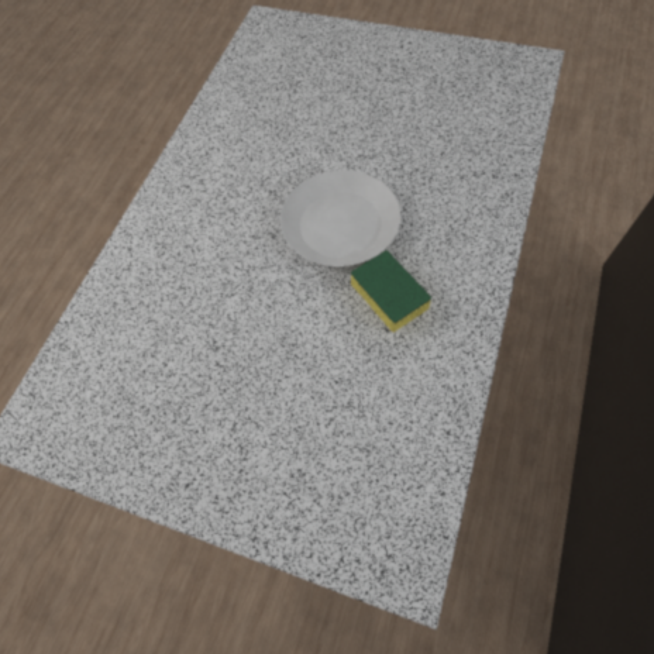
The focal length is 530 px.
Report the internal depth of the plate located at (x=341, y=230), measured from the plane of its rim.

about 2 centimeters

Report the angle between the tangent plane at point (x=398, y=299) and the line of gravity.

about 90 deg

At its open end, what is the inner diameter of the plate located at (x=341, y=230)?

about 20 centimeters

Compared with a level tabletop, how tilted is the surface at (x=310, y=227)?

about 0 deg

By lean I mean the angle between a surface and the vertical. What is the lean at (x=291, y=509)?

about 90 deg

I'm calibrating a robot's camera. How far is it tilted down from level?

about 63 deg

